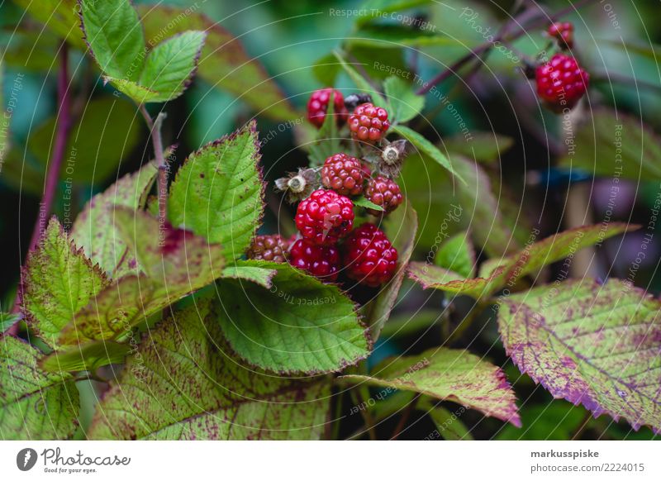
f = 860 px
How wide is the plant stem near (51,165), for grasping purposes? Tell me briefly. My estimate is 0.003 m.
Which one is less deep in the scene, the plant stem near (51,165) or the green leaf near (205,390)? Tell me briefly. The green leaf, by the look of it.
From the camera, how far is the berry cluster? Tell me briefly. It's about 0.202 m away.
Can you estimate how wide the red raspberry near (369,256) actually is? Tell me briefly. It measures about 0.013 m.
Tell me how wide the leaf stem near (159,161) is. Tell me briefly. That'd be about 0.002 m.
